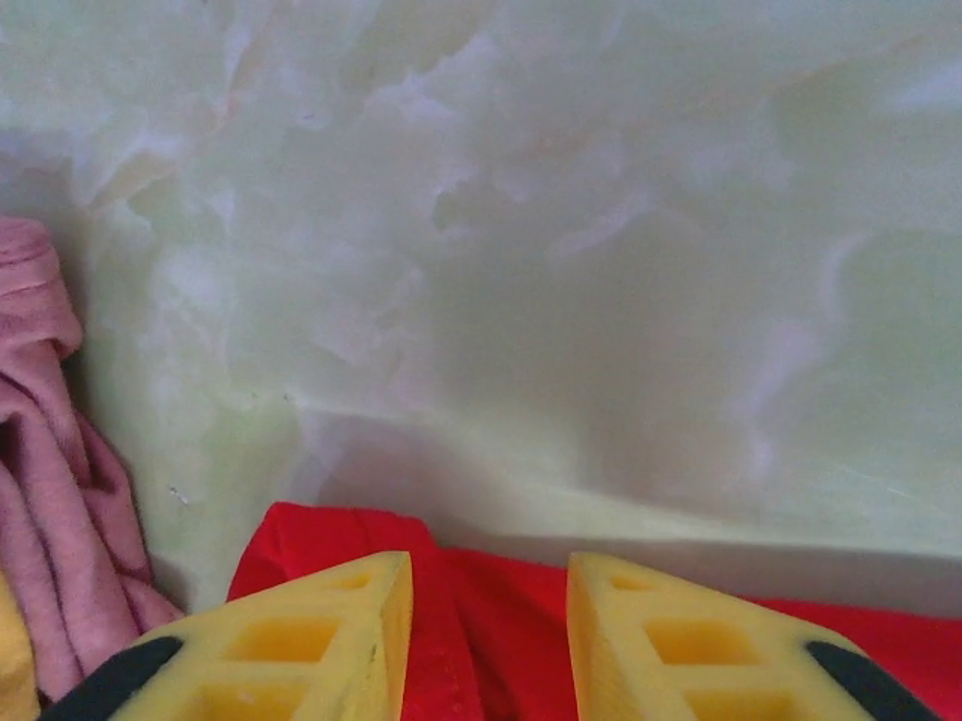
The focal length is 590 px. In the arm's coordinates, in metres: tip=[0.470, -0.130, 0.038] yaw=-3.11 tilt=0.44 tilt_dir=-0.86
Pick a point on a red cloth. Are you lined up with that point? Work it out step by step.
Red cloth: pixel (489, 639)
Going straight down, the gripper lands at: (515, 501)
Offset right in the image ≈ -0.002 m
Offset up in the image ≈ -0.021 m
Image right, in the arm's axes = (cos(yaw), sin(yaw)) = (cos(-3.11), sin(-3.11)) = (-1.000, -0.032)
Image up, in the arm's axes = (-sin(yaw), cos(yaw)) = (0.032, -1.000)
Move = offset right × image right + offset up × image up = -0.002 × (-1.000, -0.032) + (-0.021) × (0.032, -1.000) = (0.001, 0.021) m
Goal = tip + move = (0.470, -0.130) + (0.001, 0.021) = (0.471, -0.109) m
Distance to move = √(0.001² + 0.021²) = 0.021 m
Lined up (within 0.02 m)? 0.021 ≥ 0.02, so no
